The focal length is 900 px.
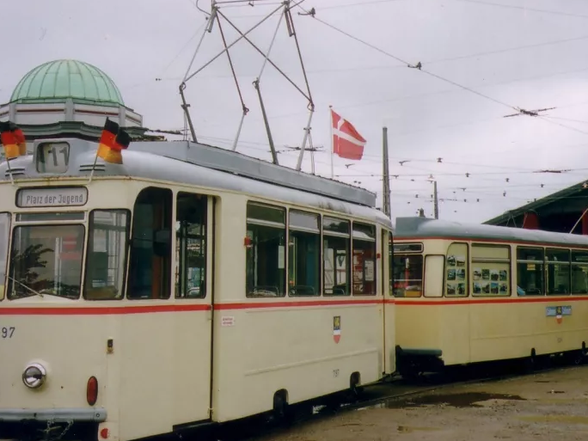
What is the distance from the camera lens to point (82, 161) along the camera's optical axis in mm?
8654

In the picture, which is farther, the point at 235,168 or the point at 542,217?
the point at 542,217

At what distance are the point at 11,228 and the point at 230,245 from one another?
94.1 inches

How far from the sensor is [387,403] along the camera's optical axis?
561 inches

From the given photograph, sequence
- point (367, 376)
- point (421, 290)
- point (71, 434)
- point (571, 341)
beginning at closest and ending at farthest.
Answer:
point (71, 434) → point (367, 376) → point (421, 290) → point (571, 341)

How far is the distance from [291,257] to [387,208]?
52.4 feet

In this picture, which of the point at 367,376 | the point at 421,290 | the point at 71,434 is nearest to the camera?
the point at 71,434

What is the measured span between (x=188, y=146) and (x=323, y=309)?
134 inches

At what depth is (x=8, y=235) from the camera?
8687mm

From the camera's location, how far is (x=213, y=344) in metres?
9.61

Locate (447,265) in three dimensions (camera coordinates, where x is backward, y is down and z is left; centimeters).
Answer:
(-1705, 85, -291)

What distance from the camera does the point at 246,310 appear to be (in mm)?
10163

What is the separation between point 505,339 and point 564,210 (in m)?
27.4

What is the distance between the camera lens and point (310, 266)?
11754mm

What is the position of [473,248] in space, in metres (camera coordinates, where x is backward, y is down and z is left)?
(-17.61, 0.56, -3.51)

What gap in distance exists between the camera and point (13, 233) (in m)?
8.67

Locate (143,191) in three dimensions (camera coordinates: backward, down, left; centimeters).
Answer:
(-871, -29, 147)

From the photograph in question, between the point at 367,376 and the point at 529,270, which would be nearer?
the point at 367,376

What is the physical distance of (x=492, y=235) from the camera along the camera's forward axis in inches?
714

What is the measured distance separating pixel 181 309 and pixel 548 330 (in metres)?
12.8

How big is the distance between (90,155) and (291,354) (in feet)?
13.1

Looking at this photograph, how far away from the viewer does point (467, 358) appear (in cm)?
1724

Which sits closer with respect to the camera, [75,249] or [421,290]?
[75,249]
